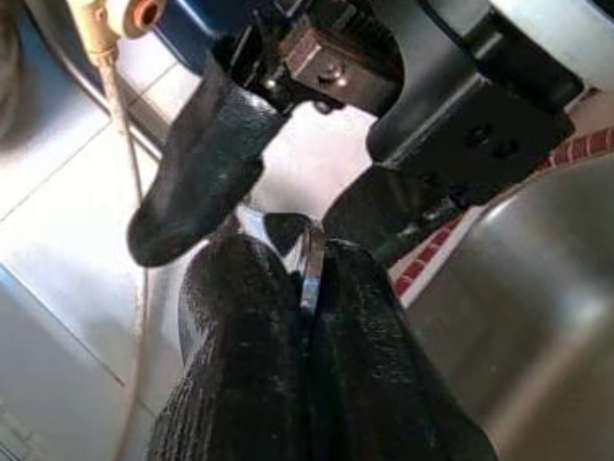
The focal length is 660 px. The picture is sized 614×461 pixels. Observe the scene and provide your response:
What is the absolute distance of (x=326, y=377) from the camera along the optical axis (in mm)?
70

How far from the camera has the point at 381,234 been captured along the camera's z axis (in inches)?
6.87

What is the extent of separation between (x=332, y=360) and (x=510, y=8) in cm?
6.9

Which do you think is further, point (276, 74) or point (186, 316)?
point (276, 74)

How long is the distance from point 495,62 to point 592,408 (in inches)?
17.62

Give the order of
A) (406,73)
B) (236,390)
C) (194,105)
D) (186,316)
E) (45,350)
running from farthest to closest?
(45,350) > (194,105) > (406,73) > (186,316) > (236,390)

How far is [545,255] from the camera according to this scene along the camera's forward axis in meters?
0.55

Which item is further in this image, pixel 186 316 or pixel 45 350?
pixel 45 350

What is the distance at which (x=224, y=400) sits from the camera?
0.06 m

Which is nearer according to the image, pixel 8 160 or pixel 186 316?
pixel 186 316

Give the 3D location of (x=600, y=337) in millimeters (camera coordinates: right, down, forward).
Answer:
(234, 86, 540)

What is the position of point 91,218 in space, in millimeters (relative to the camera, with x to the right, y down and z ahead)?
(-190, -10, 555)

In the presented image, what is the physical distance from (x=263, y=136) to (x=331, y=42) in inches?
1.31

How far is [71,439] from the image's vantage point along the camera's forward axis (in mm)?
523

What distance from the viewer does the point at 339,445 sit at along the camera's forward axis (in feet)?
0.21

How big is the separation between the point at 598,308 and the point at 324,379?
53.2cm

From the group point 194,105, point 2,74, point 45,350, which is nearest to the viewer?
point 194,105

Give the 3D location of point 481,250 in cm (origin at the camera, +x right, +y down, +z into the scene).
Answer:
(14.1, 1.7, 54.7)

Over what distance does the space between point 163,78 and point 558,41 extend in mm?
522

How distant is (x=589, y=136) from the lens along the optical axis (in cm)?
49.2

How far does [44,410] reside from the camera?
521 mm

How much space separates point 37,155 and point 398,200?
46.5 centimetres

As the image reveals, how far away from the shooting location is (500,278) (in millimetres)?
551
